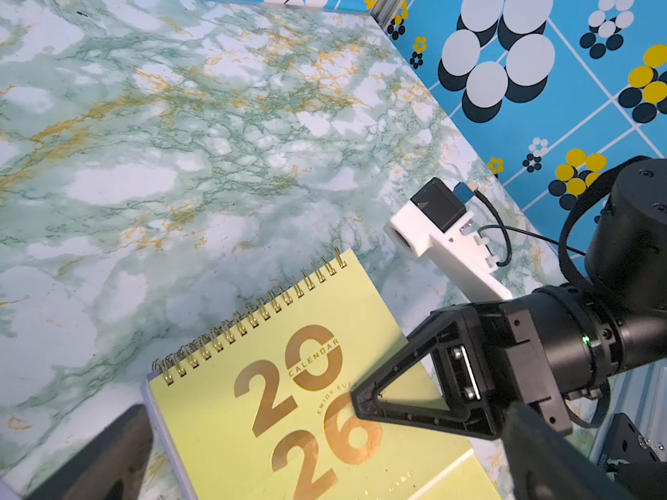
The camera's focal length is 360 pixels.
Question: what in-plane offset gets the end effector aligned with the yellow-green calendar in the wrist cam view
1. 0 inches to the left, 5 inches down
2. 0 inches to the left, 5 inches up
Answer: 1. 0 inches to the left, 5 inches down

